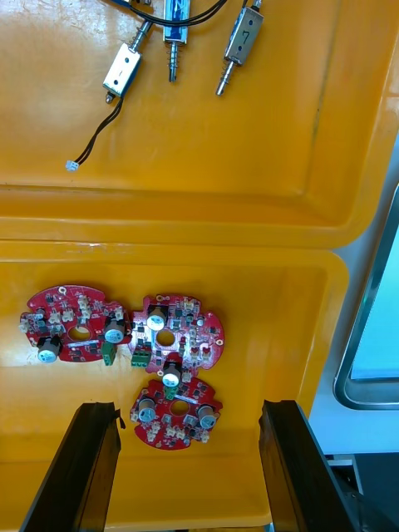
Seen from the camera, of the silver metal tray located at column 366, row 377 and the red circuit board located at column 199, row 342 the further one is the silver metal tray.
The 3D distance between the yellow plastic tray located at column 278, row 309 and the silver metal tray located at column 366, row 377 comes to six inches.
